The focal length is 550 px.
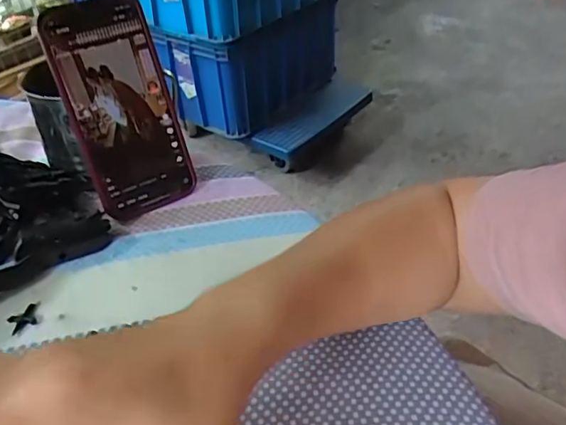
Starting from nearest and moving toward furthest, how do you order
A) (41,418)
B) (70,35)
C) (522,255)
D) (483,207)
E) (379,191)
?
(41,418) < (522,255) < (483,207) < (70,35) < (379,191)

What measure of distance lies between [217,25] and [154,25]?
30.4cm

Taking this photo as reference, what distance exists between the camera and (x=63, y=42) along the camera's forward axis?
396 millimetres

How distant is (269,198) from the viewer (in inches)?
17.77

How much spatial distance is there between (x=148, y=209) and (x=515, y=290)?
275 millimetres

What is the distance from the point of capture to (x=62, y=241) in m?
0.398

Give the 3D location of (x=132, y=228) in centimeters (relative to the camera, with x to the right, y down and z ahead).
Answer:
(-11.5, 1.2, 42.5)

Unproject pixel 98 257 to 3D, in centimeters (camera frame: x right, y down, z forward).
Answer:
(-13.3, 3.2, 40.1)

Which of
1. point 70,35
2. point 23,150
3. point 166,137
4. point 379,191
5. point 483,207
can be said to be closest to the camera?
point 483,207

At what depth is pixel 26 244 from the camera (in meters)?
0.390

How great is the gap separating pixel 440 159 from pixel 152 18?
1.082 meters

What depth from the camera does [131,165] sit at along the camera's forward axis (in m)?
0.430

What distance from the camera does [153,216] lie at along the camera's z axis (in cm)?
43.7

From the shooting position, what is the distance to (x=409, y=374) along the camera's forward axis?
0.317 m

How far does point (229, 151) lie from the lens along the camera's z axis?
1939 millimetres

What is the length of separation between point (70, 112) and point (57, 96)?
0.015m

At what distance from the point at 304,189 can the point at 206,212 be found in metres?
1.371

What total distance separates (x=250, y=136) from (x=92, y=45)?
4.624 ft

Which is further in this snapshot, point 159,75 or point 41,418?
point 159,75

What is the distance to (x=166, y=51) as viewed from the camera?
5.825 feet

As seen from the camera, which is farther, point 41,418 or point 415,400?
point 415,400

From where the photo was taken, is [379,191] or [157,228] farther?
[379,191]

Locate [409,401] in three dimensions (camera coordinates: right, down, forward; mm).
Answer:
(68, 102, 304)
